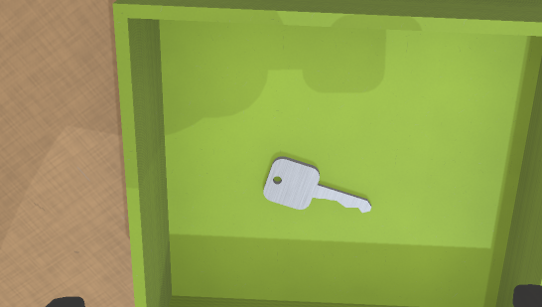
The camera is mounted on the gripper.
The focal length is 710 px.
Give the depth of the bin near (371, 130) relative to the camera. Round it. 31cm
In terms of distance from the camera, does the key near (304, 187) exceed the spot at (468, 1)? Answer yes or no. yes
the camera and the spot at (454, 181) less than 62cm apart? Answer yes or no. yes
